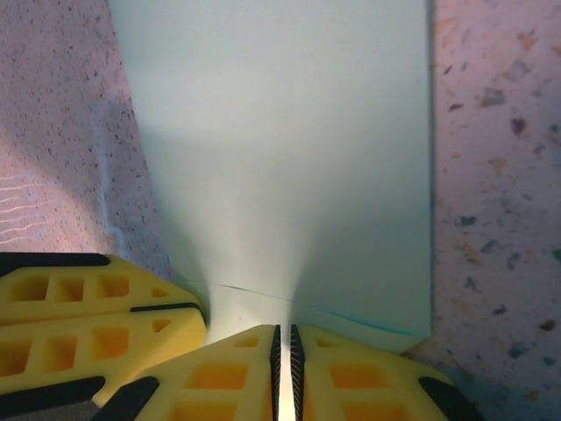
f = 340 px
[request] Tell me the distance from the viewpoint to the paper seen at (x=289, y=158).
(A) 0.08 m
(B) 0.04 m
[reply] A
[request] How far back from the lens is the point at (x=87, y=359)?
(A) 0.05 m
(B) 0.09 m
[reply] B
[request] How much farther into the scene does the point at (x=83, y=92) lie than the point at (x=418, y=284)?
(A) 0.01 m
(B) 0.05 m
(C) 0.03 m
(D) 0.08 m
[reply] D
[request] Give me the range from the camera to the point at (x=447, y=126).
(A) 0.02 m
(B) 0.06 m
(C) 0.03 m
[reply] B
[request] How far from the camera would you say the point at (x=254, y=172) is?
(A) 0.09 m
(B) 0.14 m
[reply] A
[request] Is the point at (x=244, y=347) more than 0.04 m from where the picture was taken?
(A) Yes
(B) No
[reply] A
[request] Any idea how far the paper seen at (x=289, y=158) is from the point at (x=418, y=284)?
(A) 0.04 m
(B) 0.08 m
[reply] A
